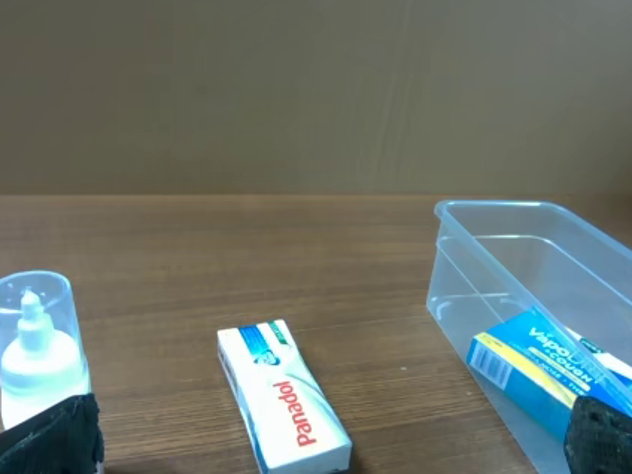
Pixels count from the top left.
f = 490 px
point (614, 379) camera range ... 232 mm
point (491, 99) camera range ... 632 mm
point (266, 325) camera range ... 354 mm
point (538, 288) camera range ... 446 mm
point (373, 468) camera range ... 286 mm
